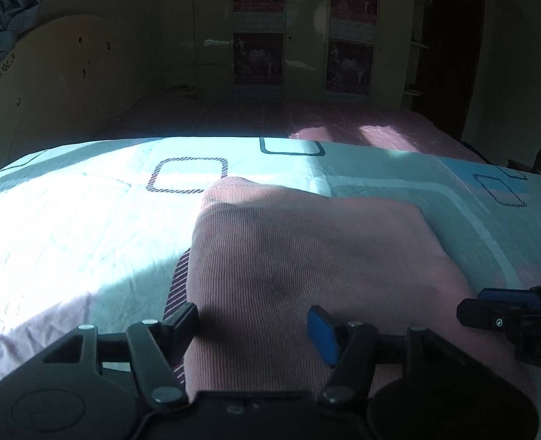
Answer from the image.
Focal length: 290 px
The distance from the camera to pixel [247, 80] is 2.17 meters.
The distance from the camera to pixel [344, 78] comes out to 2.16 meters.
Comparing pixel [443, 50] with pixel [318, 127], the nearer to the camera is pixel [318, 127].
Ranking pixel [478, 83] and pixel [270, 51] by depth, the farther comes out as pixel [478, 83].
The distance between the lens and pixel [285, 58] is 2.06 meters.
The distance from pixel [285, 58] to pixel [443, 50] is 1.81 meters.
A straight line from pixel [318, 127] to pixel [478, 83] would be 2.76 meters long.
